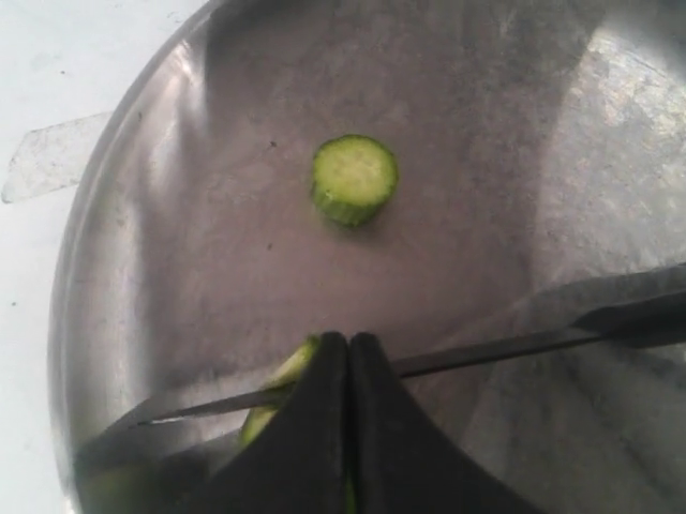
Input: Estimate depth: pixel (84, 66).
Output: Seen from the camera, pixel (84, 66) lies at a depth of 16.2 centimetres.
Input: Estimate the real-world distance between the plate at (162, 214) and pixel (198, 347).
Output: The plate at (162, 214) and pixel (198, 347) are 3.8 centimetres apart.
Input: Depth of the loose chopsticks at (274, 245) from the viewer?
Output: I'd need a view that shows the loose chopsticks, and this one doesn't.
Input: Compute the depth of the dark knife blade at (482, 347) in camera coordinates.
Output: Along the camera's viewing axis, the dark knife blade at (482, 347) is 15.1 centimetres out.
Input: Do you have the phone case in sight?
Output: No
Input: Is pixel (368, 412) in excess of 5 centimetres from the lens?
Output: Yes
